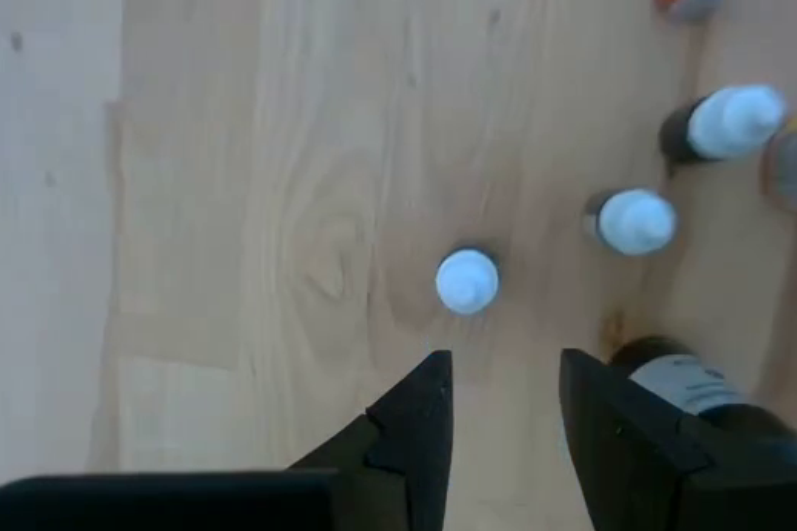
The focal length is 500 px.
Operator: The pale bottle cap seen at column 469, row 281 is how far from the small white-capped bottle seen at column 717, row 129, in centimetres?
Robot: 8 cm
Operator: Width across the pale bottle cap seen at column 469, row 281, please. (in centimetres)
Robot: 2 cm
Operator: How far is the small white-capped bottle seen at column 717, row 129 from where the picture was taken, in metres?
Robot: 0.13 m
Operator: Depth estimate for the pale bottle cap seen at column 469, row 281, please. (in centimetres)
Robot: 14 cm
